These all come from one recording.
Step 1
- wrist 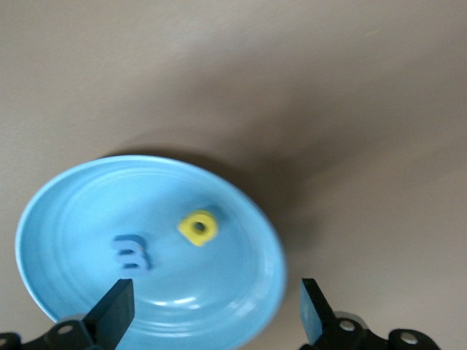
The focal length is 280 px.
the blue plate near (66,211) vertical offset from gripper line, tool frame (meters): 0.033 up
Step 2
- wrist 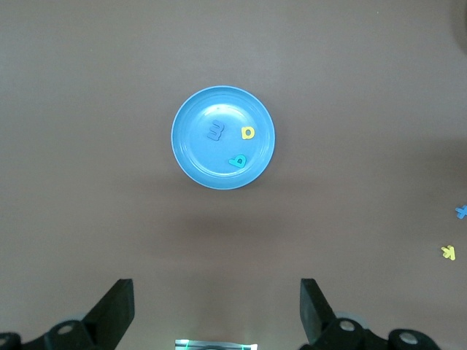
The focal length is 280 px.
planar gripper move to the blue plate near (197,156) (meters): 0.065 to the left, then 0.070 up
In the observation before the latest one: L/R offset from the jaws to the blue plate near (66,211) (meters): 0.115 to the left
